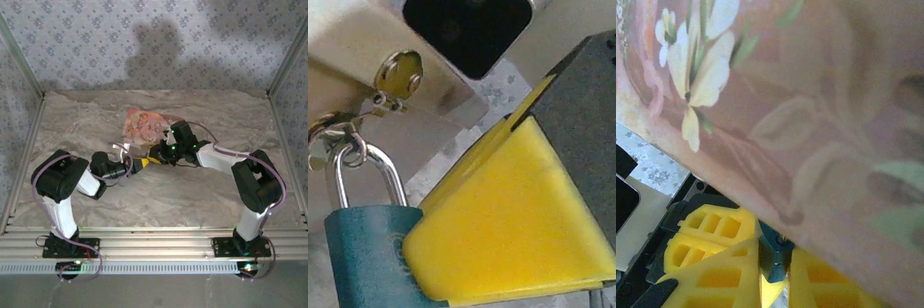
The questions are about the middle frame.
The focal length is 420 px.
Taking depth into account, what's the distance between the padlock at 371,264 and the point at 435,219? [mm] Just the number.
15
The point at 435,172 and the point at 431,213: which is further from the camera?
point at 435,172
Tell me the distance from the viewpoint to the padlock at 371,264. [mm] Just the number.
79
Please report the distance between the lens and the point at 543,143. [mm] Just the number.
82
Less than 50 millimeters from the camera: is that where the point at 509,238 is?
no
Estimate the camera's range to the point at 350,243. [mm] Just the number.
79
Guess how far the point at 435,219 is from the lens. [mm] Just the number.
81
